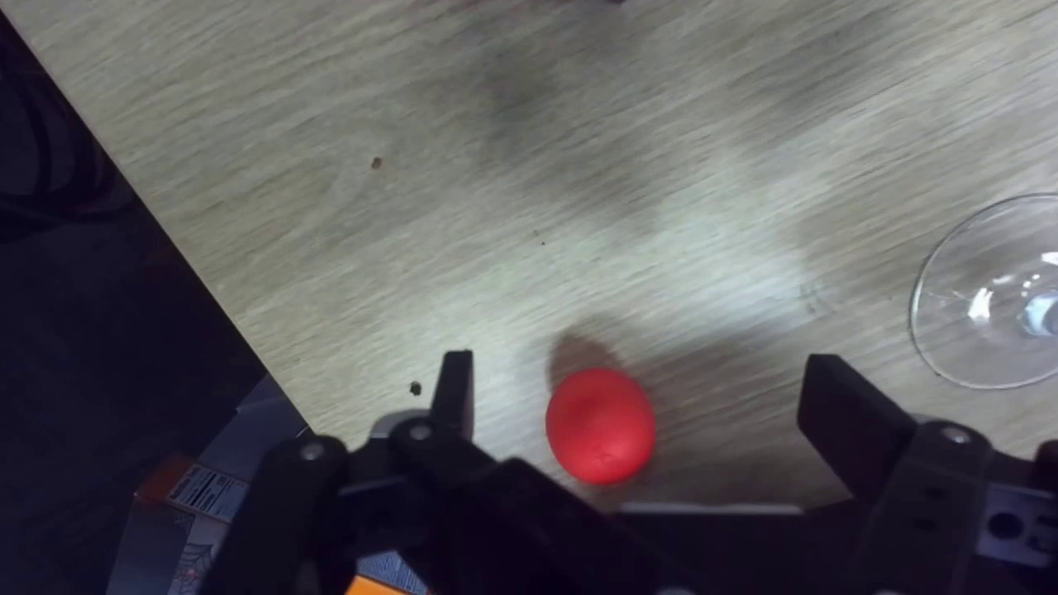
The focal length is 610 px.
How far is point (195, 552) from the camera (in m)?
0.451
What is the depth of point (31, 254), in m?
0.963
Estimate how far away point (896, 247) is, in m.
0.220
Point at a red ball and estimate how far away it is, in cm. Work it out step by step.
Location: (600, 425)
Edges: (600, 367), (600, 485)
Size in pixels = 485 - 367 = 118 px
Physical size ~ 4.1 cm
Depth = focal length * physical size / size in pixels = 610 * 4.1 / 118 = 21.2 cm
